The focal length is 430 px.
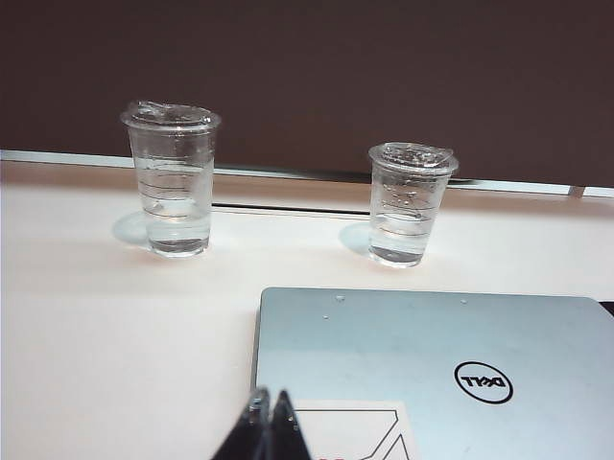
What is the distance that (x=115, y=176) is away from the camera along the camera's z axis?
2.261 ft

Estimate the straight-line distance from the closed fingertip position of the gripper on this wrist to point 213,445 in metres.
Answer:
0.212

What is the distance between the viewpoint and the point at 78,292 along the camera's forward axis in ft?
1.340

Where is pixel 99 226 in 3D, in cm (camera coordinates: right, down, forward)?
(-26.3, -0.6, 53.3)

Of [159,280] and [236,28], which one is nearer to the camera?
[159,280]

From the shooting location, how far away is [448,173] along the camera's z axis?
45.2cm

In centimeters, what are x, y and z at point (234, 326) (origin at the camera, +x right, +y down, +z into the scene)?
(-7.1, 8.4, 38.2)

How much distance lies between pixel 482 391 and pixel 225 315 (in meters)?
0.219

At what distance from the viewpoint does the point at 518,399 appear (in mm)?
304

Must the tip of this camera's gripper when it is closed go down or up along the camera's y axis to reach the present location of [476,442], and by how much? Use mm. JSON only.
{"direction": "down", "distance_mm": 92}

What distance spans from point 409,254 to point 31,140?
0.607m

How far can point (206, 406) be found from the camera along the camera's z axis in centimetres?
30.2

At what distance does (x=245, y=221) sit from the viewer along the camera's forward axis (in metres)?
0.577

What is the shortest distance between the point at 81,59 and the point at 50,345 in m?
0.461

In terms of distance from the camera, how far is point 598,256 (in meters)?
0.565

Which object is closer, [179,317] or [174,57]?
[179,317]

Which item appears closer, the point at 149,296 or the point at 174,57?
the point at 149,296

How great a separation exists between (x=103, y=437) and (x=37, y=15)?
0.593 metres

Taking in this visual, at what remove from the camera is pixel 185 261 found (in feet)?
1.558

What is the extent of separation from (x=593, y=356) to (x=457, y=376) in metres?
0.126

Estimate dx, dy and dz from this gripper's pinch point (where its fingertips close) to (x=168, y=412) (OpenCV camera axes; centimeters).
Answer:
(-9.0, 8.5, 20.0)

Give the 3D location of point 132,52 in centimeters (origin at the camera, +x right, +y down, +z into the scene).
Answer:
(-26.2, -25.7, 62.9)

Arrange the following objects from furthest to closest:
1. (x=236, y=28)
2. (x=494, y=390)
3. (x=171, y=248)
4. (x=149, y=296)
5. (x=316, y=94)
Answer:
(x=316, y=94), (x=236, y=28), (x=171, y=248), (x=149, y=296), (x=494, y=390)

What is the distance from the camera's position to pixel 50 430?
0.903 ft

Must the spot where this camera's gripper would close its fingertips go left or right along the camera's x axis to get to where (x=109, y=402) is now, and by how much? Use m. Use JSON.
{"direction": "left", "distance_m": 0.131}

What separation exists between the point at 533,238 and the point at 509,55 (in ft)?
0.917

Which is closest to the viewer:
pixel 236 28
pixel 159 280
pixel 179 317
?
pixel 179 317
